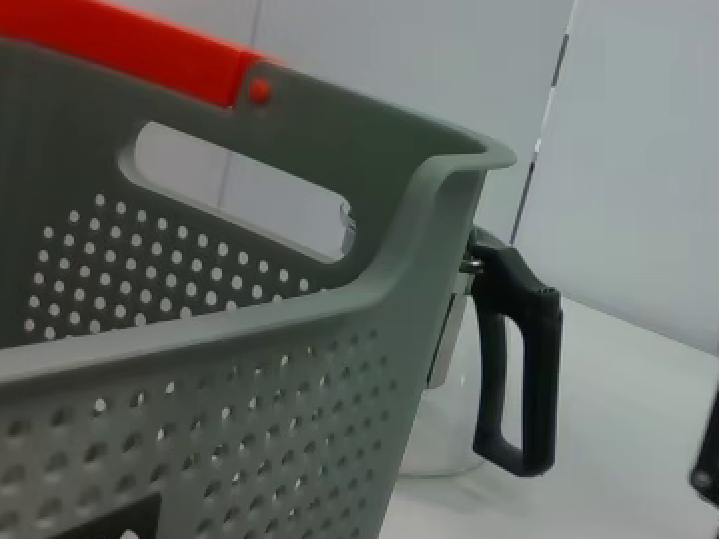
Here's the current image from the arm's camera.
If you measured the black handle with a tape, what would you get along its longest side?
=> about 10.9 cm
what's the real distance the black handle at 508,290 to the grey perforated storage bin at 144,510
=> about 30.2 cm
